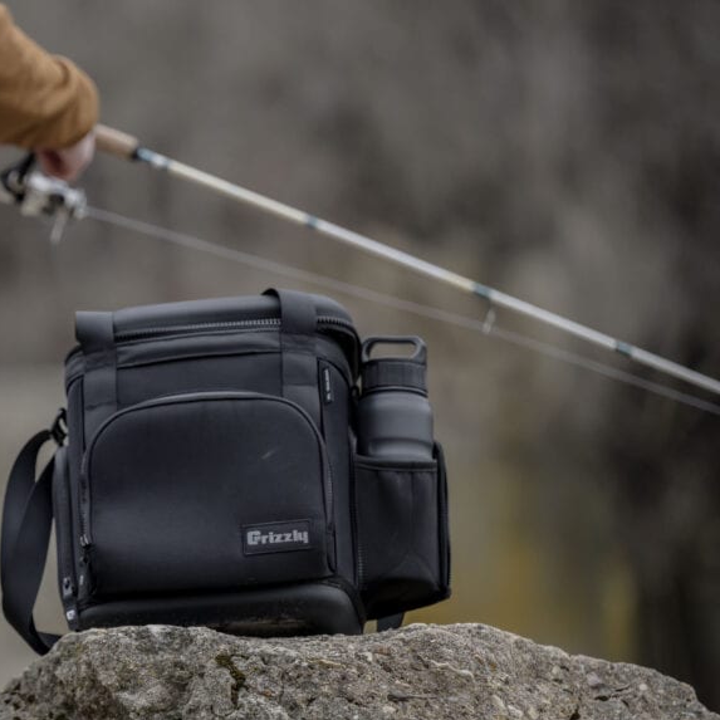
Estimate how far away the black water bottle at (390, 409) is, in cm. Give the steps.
Edge pixels: (396, 336), (395, 463)
Actual size ≈ 12.4 cm
Size in the image = √((396 − 395)² + (463 − 336)²) = 127 px
Focal length ≈ 5720 px
Distance from the camera = focal length × actual size / size in the image = 5720 × 12.4 / 127 = 558.5 cm
